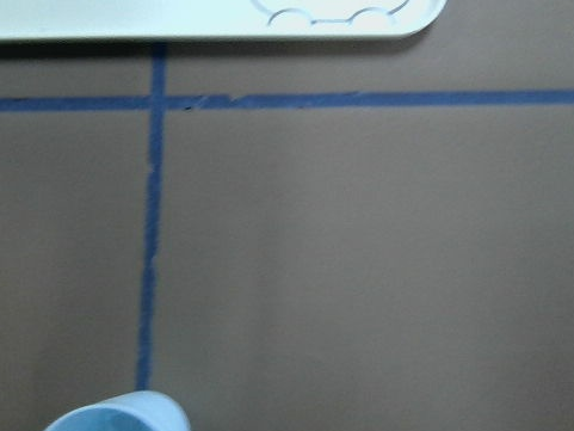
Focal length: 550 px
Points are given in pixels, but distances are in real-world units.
distance the spot at (211, 78) to the spot at (460, 245):
8 inches.
real distance the spot at (542, 320) to the spot at (539, 65):
7 inches.
distance from camera to the spot at (211, 78):
14 inches.
